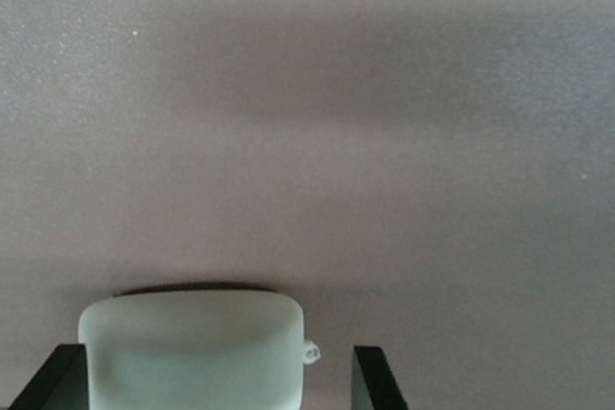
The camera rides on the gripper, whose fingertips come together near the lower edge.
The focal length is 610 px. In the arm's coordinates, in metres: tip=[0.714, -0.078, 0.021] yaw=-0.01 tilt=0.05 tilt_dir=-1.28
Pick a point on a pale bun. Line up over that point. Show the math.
Pale bun: at (198, 377)
Where the gripper would land: (217, 394)
Error right in the picture ≈ -0.004 m
Error up in the picture ≈ 0.014 m
Picture right, in the arm's axes = (cos(yaw), sin(yaw)) = (cos(-0.01), sin(-0.01)) = (1.000, -0.010)
Picture up, in the arm's axes = (-sin(yaw), cos(yaw)) = (0.010, 1.000)
Move = error right × picture right + error up × picture up = -0.004 × (1.000, -0.010) + 0.014 × (0.010, 1.000) = (-0.004, 0.014) m
Target = tip + move = (0.714, -0.078) + (-0.004, 0.014) = (0.710, -0.064) m
Distance to move = √((-0.004)² + 0.014²) = 0.015 m
Lined up to begin with (within 0.02 m)? 0.015 < 0.02, so yes
